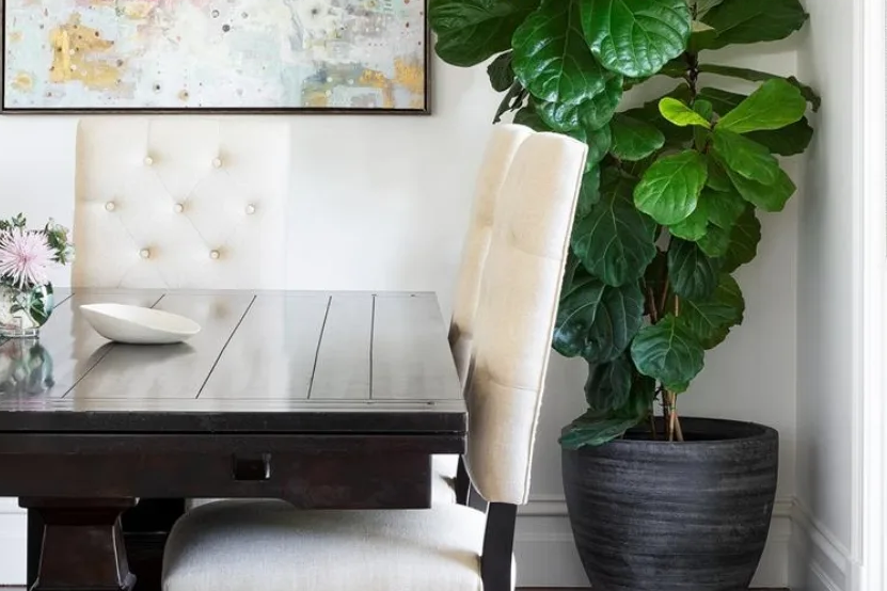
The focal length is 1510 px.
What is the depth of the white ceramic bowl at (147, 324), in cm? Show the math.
Endpoints: (83, 317), (200, 328)
Actual size ≈ 18.5 cm
Size in pixels = √((200 - 83)² + (328 - 317)²) = 118 px
Distance = focal length · actual size / size in pixels = 1510 · 18.5 / 118 = 236.7 cm
